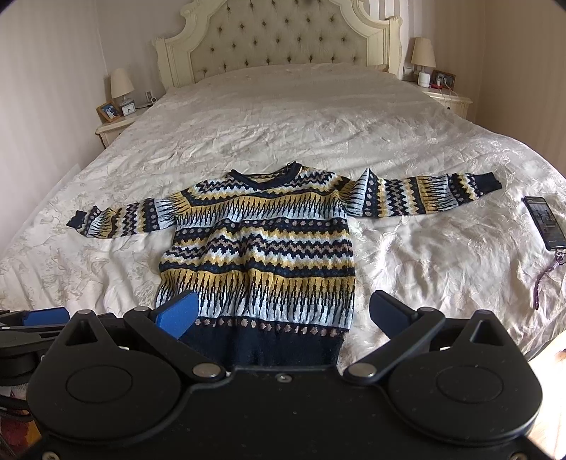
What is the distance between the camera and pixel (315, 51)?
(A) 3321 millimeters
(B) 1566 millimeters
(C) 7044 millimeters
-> B
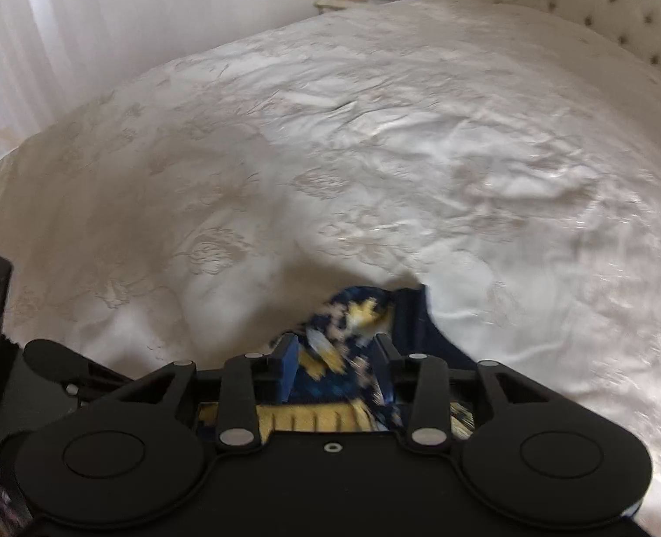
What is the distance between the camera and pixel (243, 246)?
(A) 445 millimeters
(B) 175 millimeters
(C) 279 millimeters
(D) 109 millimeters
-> C
